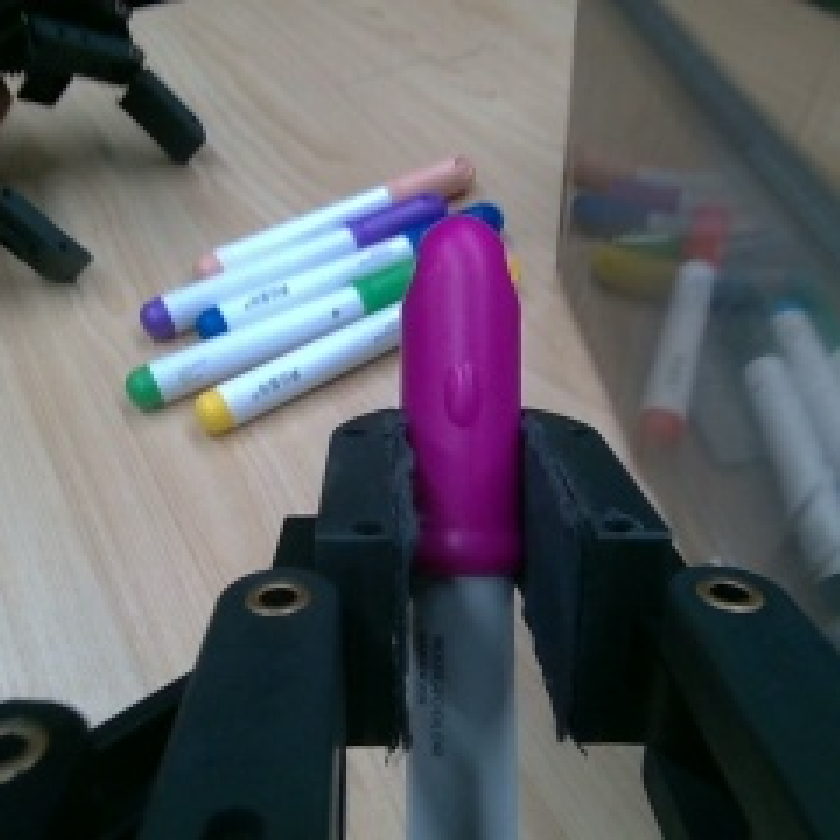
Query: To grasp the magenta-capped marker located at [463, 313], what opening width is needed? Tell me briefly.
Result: The magenta-capped marker located at [463, 313] is roughly 0.017 m across.
